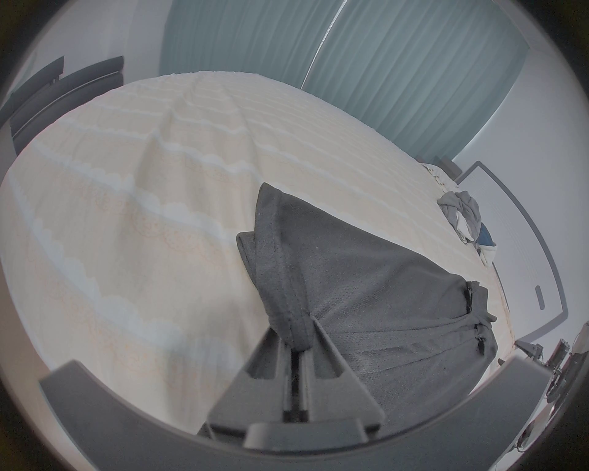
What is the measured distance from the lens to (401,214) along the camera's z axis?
253 millimetres

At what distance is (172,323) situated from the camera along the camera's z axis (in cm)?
6.6

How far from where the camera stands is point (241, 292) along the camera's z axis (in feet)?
0.303

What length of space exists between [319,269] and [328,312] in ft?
0.116

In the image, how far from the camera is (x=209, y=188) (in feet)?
0.404

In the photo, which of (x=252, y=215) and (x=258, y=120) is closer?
(x=252, y=215)

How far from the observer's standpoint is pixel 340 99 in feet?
3.616

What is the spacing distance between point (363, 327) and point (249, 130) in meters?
0.280

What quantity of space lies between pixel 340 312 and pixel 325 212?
0.098 m

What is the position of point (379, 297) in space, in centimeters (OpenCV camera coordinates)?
(8.3, 6.1, 13.8)

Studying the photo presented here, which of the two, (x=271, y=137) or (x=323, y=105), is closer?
(x=271, y=137)

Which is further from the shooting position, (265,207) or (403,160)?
(403,160)

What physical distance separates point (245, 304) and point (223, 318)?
1.5 centimetres

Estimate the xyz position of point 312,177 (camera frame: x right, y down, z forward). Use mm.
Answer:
(24, -76, 197)

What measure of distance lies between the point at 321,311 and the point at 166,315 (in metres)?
0.101

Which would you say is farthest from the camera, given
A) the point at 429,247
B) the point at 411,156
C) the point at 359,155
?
the point at 411,156

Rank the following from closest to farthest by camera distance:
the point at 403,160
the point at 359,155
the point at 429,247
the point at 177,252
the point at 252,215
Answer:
the point at 177,252, the point at 252,215, the point at 429,247, the point at 359,155, the point at 403,160

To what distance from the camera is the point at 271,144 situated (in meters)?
0.206

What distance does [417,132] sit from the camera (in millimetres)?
1125

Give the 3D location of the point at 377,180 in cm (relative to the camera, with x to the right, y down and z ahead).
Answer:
(17.1, -11.3, 29.3)

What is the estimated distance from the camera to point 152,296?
0.068 metres

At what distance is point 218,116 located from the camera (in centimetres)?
20.0

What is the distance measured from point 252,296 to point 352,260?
100 mm
